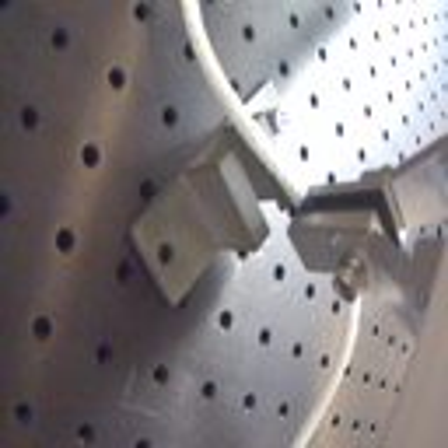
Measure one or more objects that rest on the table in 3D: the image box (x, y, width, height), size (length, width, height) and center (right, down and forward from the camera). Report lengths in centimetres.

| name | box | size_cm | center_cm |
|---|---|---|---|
| gray metal bracket | [130, 150, 136, 158] | [3.5, 3.0, 2.9] | [-1.0, 0.3, 13.5] |

